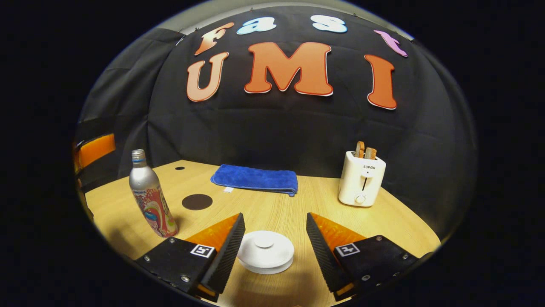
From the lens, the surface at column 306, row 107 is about 47.8 cm away.
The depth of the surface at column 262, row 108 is 51.7 cm.
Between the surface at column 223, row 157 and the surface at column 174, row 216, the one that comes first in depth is the surface at column 174, row 216.
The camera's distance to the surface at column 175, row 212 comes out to 25.3 cm.
